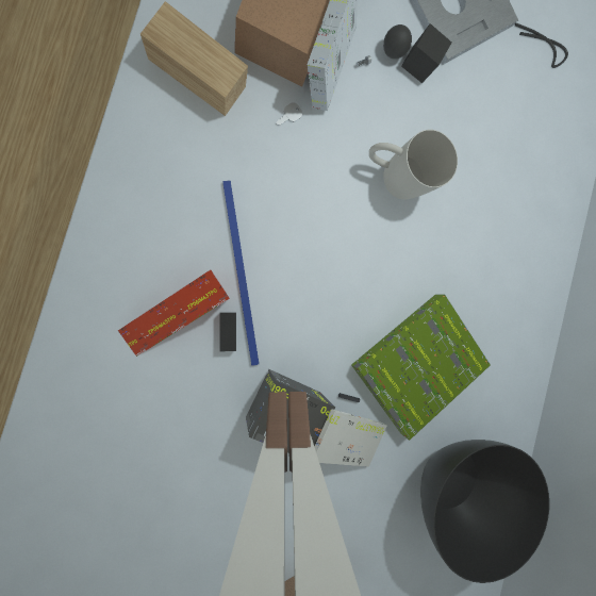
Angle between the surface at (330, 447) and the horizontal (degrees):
31
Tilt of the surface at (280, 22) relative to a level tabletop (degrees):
0
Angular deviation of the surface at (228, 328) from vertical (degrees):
90
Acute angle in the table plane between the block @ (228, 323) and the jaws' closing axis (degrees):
89
